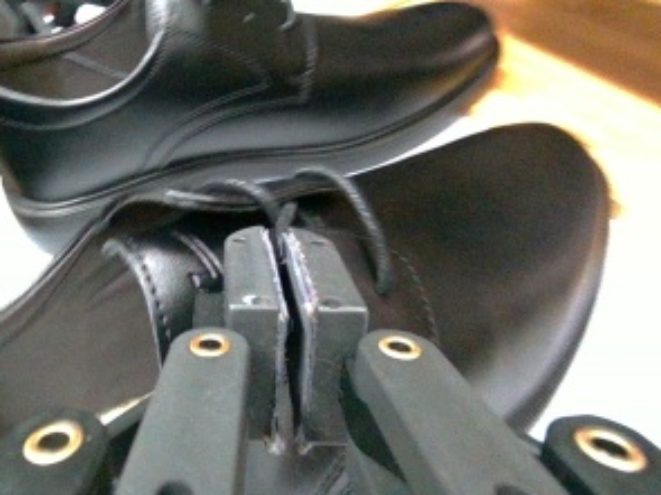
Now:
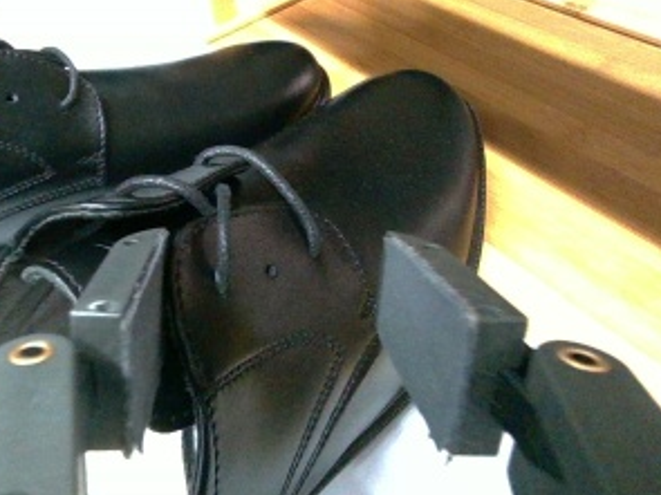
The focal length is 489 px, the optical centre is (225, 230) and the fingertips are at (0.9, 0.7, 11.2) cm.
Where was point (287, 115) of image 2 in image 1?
[459, 70]
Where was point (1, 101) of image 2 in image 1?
[238, 19]
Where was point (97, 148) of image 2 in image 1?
[304, 69]
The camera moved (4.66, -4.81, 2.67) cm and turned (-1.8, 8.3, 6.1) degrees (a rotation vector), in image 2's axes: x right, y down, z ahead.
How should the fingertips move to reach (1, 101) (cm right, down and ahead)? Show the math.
In image 1: (238, 19)
Lens distortion: small
Corrected for the turn = (238, 19) rotated by (1.8, -8.3, -6.1) degrees = (143, 2)
Disparity in x = 143 - 1 = 142 px
Pixels from centre = 143 - 225 = -82 px
Depth = (focal length * move right - pixels from centre * move ahead) / disparity = (489 * 4.66 - (-82) * 2.67) / 142 = (2278.74 - (-218.94)) / 142 = 2497.68 / 142 = 17.6 cm
Right of the camera = (x - centre x) * depth / focal length = (1 - 225) * 17.6 / 489 = -8.1 cm
Down from the camera = (y - centre y) * depth / focal length = (101 - 230) * 17.6 / 489 = -4.6 cm
Offset = (right, down, depth) - fingertips = (-8.1, -4.6, 17.6) - (0.9, 0.7, 11.2) = (-9.0, -5.3, 6.4) cm
Between the fingers? no
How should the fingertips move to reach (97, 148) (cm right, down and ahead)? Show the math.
In image 1: (304, 69)
Lens distortion: small
Corrected for the turn = (304, 69) rotated by (1.8, -8.3, -6.1) degrees = (215, 50)
Disparity in x = 215 - 97 = 118 px
Pixels from centre = 215 - 225 = -10 px
Depth = (focal length * move right - pixels from centre * move ahead) / disparity = (489 * 4.66 - (-10) * 2.67) / 118 = (2278.74 - (-26.7)) / 118 = 2305.44 / 118 = 19.5 cm
Right of the camera = (x - centre x) * depth / focal length = (97 - 225) * 19.5 / 489 = -5.1 cm
Down from the camera = (y - centre y) * depth / focal length = (148 - 230) * 19.5 / 489 = -3.3 cm
Offset = (right, down, depth) - fingertips = (-5.1, -3.3, 19.5) - (0.9, 0.7, 11.2) = (-6.0, -4.0, 8.3) cm
Between the fingers? no
